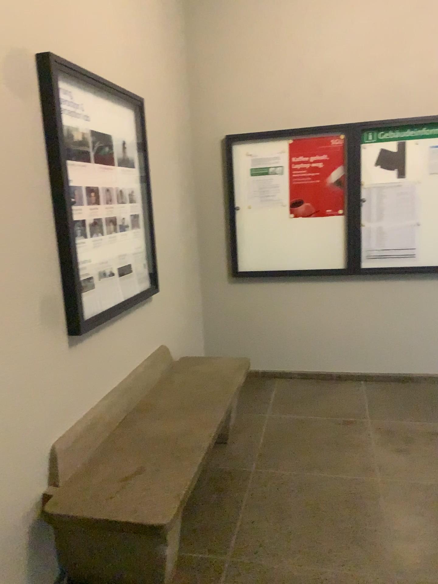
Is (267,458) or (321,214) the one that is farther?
(321,214)

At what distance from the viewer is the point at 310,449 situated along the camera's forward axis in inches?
114

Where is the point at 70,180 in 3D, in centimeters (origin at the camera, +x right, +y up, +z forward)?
(-62, 44, 203)

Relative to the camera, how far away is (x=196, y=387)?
9.06ft

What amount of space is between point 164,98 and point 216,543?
2626 mm

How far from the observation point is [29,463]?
176cm

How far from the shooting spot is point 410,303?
12.2 ft

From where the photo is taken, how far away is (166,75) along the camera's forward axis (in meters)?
3.23

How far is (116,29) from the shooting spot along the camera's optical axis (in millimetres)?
2496

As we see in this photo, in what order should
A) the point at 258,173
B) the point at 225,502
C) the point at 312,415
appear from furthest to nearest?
1. the point at 258,173
2. the point at 312,415
3. the point at 225,502

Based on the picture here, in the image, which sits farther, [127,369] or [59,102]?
[127,369]

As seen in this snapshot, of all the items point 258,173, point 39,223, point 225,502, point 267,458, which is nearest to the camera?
point 39,223

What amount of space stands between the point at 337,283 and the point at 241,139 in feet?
4.47

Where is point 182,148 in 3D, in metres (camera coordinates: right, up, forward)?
(-0.27, 1.03, 3.64)

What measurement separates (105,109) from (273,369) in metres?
2.55

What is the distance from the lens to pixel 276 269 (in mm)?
3930

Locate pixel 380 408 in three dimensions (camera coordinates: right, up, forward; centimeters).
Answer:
(113, -85, 336)

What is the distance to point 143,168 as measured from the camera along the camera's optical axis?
9.20 ft

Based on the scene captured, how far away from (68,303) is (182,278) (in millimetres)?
1668

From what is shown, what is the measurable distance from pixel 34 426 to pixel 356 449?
6.20 ft

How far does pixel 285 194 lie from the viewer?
380 centimetres

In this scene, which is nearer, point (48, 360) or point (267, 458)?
point (48, 360)

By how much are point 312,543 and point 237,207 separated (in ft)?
8.25
